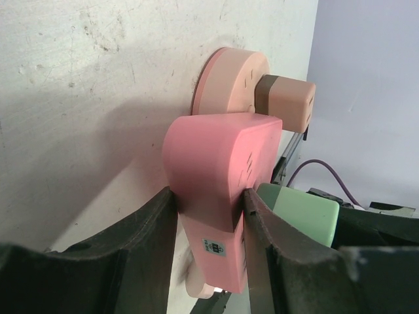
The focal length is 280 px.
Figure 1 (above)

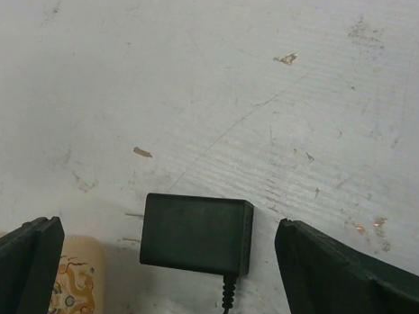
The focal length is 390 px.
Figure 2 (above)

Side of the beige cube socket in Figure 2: left.
